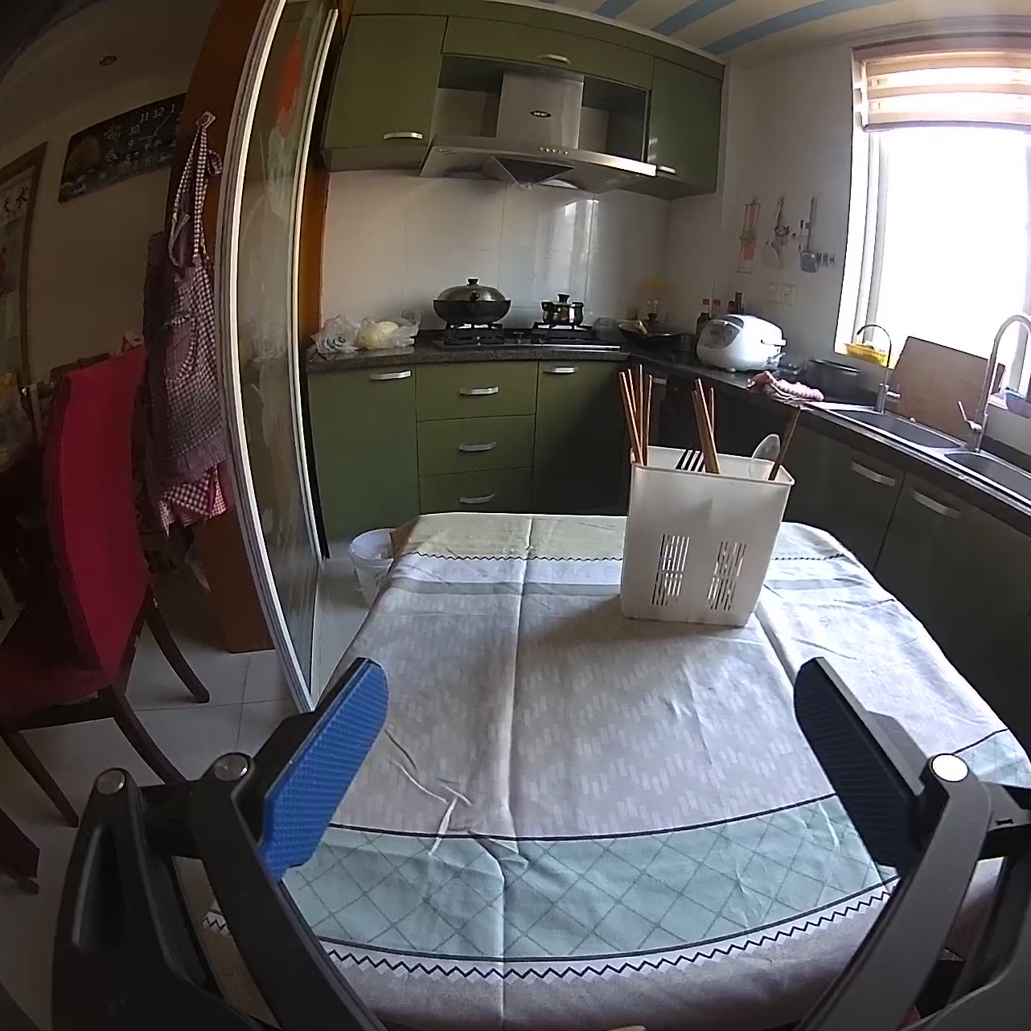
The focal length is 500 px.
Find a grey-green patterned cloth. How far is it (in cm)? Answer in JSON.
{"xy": [591, 822], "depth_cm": 27.9}
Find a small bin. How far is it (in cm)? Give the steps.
Pixel: (698, 531)
Endpoints: (626, 529), (773, 546)
Apparent size = sqrt((773 - 626)^2 + (546 - 529)^2) = 148 px
Actual size ≈ 13.8 cm
Distance = focal length * actual size / apparent size = 500 * 13.8 / 148 = 46.6 cm
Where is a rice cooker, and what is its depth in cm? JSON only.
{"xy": [734, 342], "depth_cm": 163.8}
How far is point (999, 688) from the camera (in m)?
0.720
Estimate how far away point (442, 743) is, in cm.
32.5
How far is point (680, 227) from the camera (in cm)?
222.3
